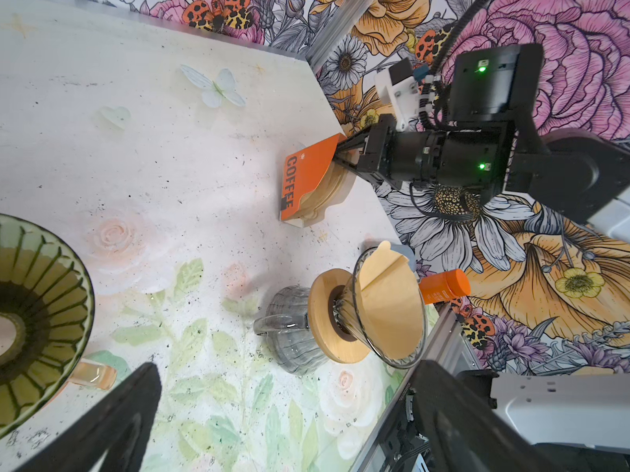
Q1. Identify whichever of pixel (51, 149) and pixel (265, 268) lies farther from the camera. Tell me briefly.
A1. Comparing pixel (51, 149) with pixel (265, 268), the object at greater depth is pixel (265, 268).

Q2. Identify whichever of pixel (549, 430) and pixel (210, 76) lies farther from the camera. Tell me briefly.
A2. Comparing pixel (549, 430) with pixel (210, 76), the object at greater depth is pixel (210, 76).

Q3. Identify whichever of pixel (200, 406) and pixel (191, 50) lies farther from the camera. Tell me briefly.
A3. Comparing pixel (200, 406) with pixel (191, 50), the object at greater depth is pixel (191, 50).

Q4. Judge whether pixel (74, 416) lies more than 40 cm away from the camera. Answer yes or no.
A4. no

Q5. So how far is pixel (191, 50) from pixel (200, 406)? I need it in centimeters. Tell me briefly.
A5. A string stretched from pixel (191, 50) to pixel (200, 406) would measure 52.2 cm.

